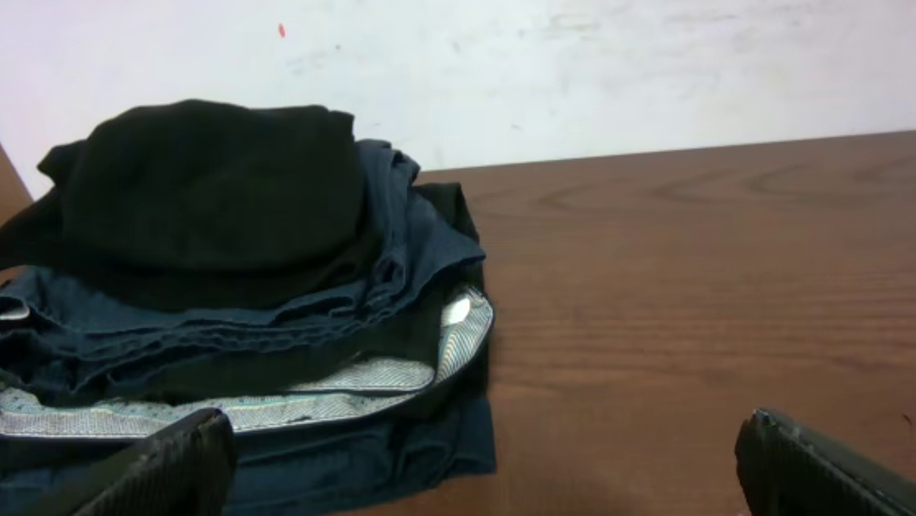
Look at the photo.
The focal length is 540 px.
Seen from the wrist camera, the cloth at (70,343) is offset from the fingertips by 19.8 cm to the left.
For alignment with the dark fabric at (201,213), the direction of travel is left.
Moving straight along its axis, the tool tip reaches the level of the cloth at (70,343) after 13.3 cm.
Moving straight along its axis, the tool tip reaches the level of the dark fabric at (201,213) after 20.7 cm.
